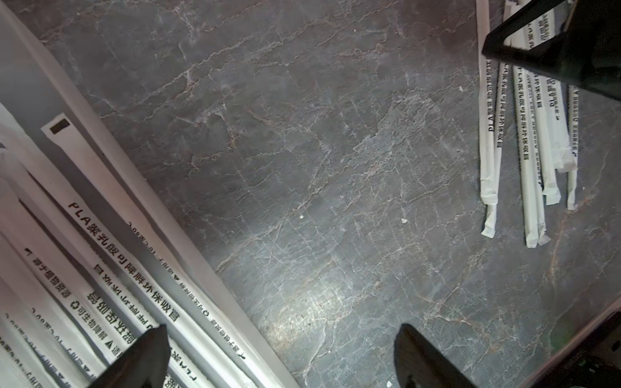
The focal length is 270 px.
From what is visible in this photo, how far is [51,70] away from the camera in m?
0.148

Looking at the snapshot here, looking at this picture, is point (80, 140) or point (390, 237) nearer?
point (80, 140)

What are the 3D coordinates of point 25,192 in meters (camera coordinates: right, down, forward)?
(-0.164, -0.001, 0.136)

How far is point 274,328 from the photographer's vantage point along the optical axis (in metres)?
0.198

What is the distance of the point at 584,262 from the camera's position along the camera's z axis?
0.340 meters

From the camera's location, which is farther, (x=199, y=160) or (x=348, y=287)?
(x=348, y=287)

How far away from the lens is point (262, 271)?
7.77 inches

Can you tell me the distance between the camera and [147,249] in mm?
161

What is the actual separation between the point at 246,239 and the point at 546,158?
0.328m

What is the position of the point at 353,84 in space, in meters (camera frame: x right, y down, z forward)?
(0.036, -0.089, 0.236)

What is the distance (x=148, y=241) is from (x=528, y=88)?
391 millimetres

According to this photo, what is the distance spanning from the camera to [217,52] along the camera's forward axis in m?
0.192

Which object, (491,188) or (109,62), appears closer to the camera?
(109,62)

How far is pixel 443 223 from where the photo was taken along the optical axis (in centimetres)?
26.6

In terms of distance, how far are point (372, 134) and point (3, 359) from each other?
0.280m

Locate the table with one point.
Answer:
(313, 136)

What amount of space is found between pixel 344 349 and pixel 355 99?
192mm

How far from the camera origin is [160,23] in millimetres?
176
